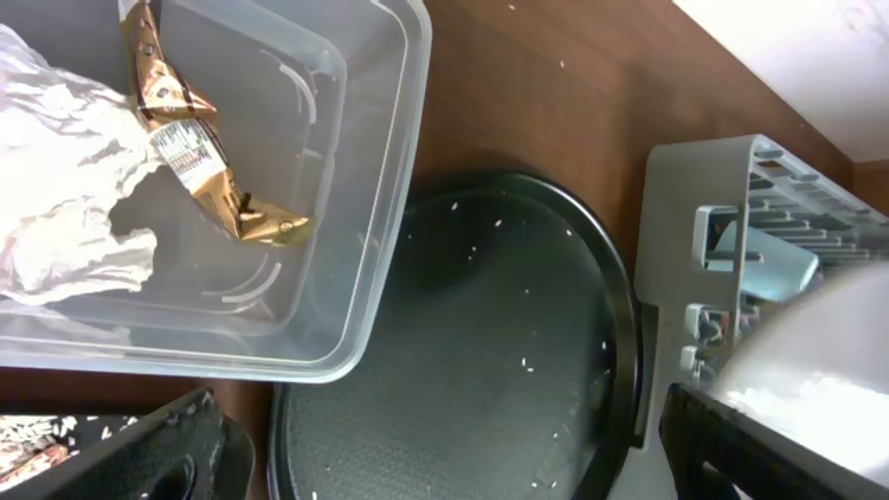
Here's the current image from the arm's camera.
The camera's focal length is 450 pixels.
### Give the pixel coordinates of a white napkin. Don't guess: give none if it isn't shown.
<63, 181>

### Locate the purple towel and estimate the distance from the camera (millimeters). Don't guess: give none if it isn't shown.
none

